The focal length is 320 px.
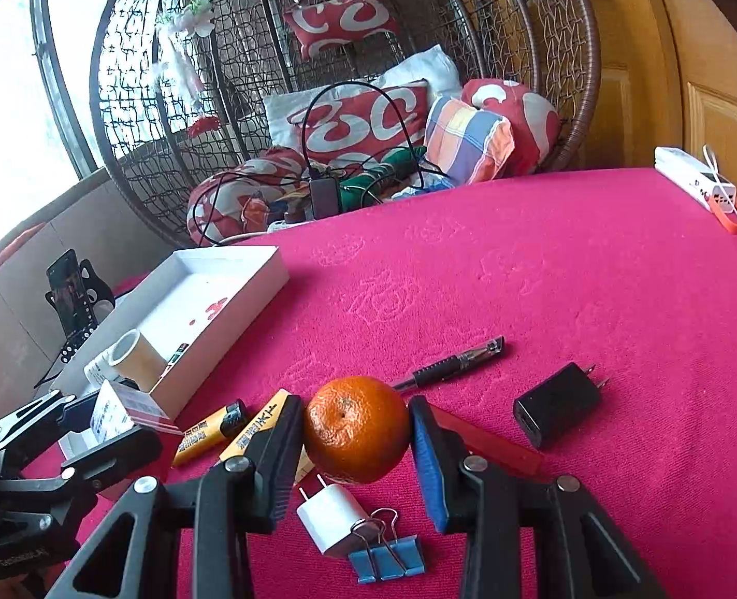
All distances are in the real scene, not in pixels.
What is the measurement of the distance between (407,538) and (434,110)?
2.381 ft

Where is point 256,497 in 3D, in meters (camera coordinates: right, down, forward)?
(-0.028, 0.050, 0.066)

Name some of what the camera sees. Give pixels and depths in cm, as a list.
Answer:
- black charger [555,404]: 13.6 cm
- tray [255,281]: 29.6 cm
- box [116,409]: 11.2 cm
- white plug [332,524]: 11.7 cm
- orange [356,428]: 10.0 cm
- pen [454,361]: 19.1 cm

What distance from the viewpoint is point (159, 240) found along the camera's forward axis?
0.745 m

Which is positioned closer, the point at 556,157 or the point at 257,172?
the point at 556,157

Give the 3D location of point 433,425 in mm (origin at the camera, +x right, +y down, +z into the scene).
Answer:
(22, 42, 99)

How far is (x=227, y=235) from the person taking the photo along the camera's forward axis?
504 mm

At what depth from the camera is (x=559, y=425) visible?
0.128m

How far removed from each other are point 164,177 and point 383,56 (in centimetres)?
73.7

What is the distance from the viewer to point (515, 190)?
0.355 metres

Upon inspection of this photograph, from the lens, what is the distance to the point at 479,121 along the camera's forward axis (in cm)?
39.4

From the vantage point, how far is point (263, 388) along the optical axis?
232mm

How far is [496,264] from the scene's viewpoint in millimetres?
263

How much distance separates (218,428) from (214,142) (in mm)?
810

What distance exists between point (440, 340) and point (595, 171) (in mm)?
375

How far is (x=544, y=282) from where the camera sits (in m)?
0.229

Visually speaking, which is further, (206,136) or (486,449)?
(206,136)

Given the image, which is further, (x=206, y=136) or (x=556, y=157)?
(x=206, y=136)
